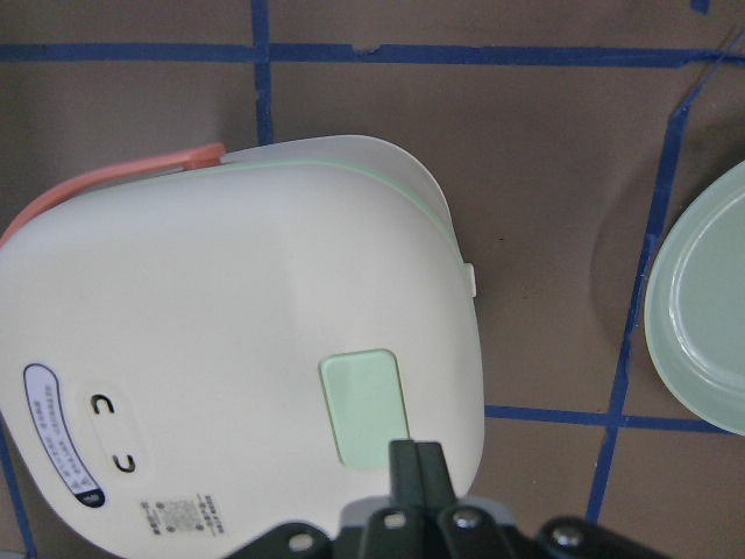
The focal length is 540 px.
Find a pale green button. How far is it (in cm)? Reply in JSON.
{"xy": [361, 381], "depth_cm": 17.6}
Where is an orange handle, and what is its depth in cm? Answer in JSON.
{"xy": [198, 157], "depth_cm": 19.8}
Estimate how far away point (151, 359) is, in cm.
17.9
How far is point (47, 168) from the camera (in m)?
0.358
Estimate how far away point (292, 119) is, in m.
0.330
